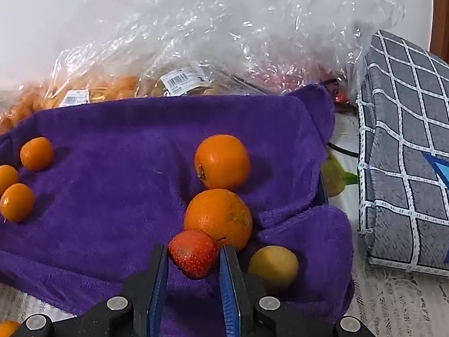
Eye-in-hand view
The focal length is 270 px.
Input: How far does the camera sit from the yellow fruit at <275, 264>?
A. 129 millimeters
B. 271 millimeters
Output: A. 129 millimeters
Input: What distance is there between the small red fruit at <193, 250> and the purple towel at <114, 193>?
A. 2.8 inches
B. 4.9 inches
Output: B. 4.9 inches
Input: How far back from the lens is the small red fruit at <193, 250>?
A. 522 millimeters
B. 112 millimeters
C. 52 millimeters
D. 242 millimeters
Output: B. 112 millimeters
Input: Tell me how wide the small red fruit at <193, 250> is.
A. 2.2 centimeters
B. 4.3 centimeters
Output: A. 2.2 centimeters
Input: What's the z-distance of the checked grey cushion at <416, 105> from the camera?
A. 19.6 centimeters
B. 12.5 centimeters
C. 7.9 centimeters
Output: A. 19.6 centimeters
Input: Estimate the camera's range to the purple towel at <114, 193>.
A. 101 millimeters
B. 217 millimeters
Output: B. 217 millimeters
